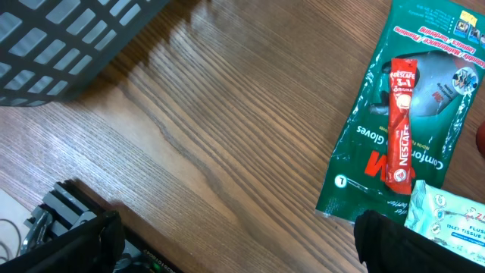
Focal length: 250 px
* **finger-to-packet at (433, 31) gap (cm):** 33.6
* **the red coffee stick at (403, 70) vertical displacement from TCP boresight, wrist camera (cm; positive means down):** -1.6
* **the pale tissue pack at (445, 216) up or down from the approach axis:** down
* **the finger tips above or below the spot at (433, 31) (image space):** below
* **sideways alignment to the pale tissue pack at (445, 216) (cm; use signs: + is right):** 22.0
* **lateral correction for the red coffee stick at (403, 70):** right
